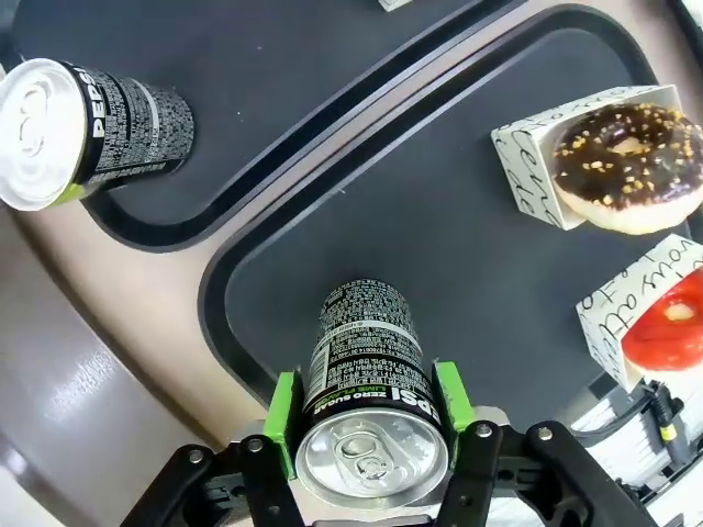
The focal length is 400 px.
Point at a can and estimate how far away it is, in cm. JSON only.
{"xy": [371, 450], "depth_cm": 11.4}
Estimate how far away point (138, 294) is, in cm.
23.2
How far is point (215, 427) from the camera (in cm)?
27.0
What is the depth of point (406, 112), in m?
0.205
